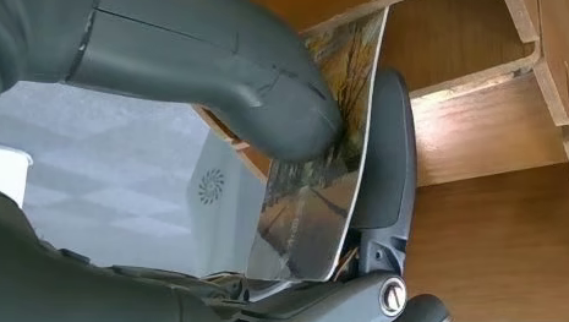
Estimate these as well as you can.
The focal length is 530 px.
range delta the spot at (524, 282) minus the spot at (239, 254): -101 centimeters
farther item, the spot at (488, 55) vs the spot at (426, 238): the spot at (426, 238)
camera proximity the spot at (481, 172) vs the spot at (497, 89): the spot at (497, 89)
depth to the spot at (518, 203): 21 centimeters
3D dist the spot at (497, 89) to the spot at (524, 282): 7 centimeters
